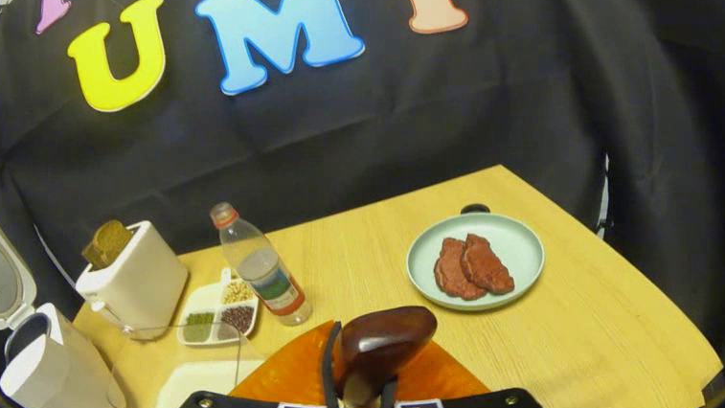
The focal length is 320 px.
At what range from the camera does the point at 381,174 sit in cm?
73.1

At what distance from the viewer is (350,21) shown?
577 mm

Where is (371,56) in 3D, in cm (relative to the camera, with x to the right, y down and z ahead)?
(2.1, -37.0, 61.5)

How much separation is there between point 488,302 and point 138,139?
837 mm

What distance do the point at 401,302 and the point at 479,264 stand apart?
122 mm

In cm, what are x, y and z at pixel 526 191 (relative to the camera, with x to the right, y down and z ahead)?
(32.3, -2.6, 54.8)

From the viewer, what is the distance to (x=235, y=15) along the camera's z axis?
1.754ft

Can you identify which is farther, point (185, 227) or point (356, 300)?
point (185, 227)

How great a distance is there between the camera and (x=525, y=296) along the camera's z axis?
34.8 cm

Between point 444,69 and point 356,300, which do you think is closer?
point 356,300

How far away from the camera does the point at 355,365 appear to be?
3.20 inches

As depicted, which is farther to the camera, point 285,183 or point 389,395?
point 285,183

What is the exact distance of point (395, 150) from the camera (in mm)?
710

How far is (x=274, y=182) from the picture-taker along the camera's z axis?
0.711 m

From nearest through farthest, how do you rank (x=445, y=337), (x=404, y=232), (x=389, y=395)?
(x=389, y=395), (x=445, y=337), (x=404, y=232)

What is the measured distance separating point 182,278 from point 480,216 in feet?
1.944

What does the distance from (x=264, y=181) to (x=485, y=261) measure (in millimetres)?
531

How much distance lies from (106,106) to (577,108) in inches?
48.53

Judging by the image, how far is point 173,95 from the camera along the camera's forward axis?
0.589 meters

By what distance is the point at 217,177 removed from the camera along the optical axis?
689 millimetres

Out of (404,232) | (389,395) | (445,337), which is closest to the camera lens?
(389,395)

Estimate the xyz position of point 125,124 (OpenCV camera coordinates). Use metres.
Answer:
(-0.601, -0.220, 0.589)

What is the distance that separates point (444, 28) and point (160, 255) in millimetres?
832
